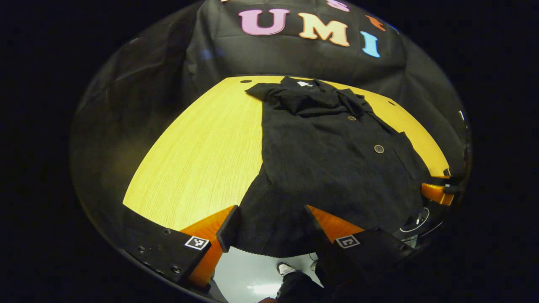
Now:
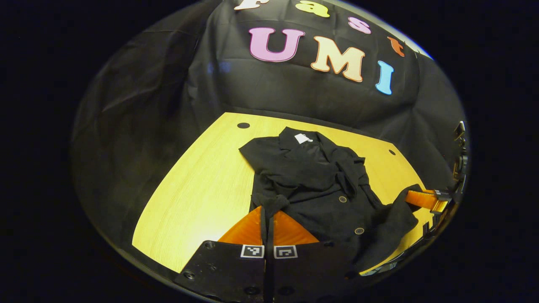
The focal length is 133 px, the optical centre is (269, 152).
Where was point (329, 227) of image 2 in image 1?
[346, 131]
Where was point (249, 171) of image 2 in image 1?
[257, 102]
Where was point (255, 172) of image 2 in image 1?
[263, 101]
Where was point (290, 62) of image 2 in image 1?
[281, 33]
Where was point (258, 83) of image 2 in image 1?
[254, 52]
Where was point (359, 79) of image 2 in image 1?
[346, 44]
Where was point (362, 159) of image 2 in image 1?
[362, 96]
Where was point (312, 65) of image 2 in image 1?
[301, 34]
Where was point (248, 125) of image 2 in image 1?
[250, 81]
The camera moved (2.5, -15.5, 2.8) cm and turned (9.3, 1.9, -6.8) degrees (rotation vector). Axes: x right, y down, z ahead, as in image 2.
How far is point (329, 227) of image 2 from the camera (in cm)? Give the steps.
Match in image 1: (346, 131)
Lens distortion: too large to triangulate
Depth by eye ≈ 20.1 cm
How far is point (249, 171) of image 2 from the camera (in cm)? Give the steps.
Match in image 1: (257, 102)
Lens distortion: too large to triangulate
Depth by eye ≈ 32.6 cm
